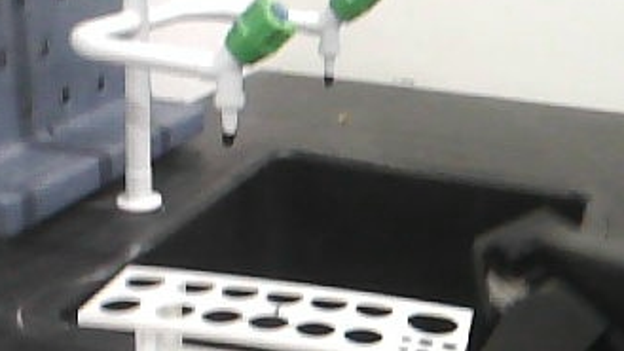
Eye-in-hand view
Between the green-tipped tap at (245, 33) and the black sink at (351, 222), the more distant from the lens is the black sink.
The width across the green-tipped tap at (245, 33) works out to 3.9 cm.
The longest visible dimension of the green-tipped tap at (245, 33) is 5.6 cm.
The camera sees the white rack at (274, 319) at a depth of 54.8 cm.
